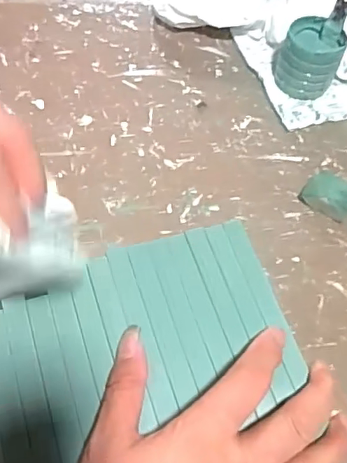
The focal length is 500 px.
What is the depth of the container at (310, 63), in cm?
56.4
